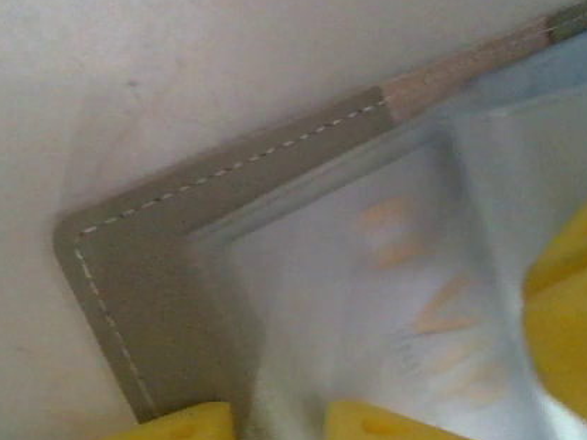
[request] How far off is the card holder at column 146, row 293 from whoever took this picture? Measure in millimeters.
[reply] about 87mm
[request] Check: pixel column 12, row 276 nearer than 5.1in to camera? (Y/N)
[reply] Y
